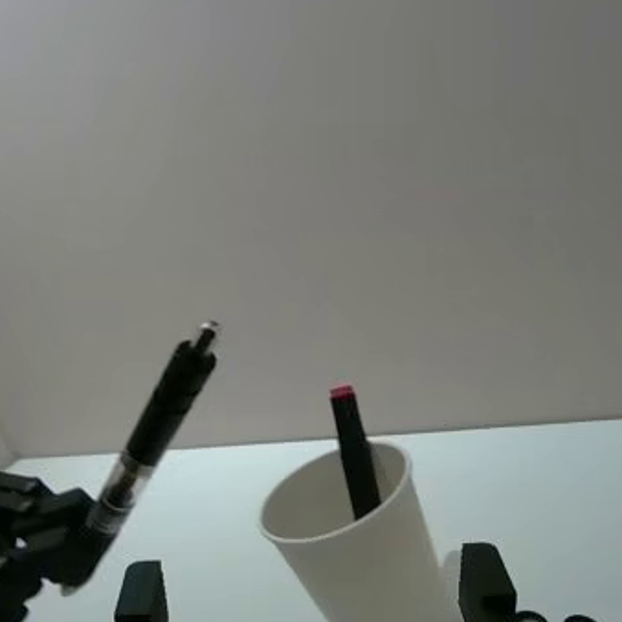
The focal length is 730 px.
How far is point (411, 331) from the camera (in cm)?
60.0
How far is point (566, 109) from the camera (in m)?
0.45
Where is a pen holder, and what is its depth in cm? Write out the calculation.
Position in the image: (364, 564)
Endpoints: (316, 605), (433, 544)
Span in the image = √((433 − 316)² + (605 − 544)²) = 132 px
Real span ≈ 7.1 cm
Distance from the camera = focal length × real span ÷ span in the image = 730 × 7.1 ÷ 132 = 39.3 cm
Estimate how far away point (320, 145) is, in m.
0.55
